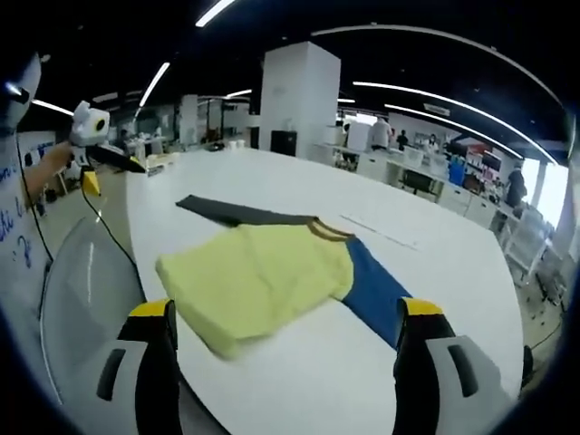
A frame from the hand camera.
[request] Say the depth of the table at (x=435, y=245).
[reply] approximately 47 centimetres
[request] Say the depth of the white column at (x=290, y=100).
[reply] approximately 271 centimetres
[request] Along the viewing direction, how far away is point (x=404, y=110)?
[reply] approximately 485 centimetres
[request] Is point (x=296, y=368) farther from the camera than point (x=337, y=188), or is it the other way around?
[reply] point (x=337, y=188)
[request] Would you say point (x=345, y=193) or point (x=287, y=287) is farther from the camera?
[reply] point (x=345, y=193)
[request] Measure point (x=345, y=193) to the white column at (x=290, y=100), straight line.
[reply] approximately 265 centimetres
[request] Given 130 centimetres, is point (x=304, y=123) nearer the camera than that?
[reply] no
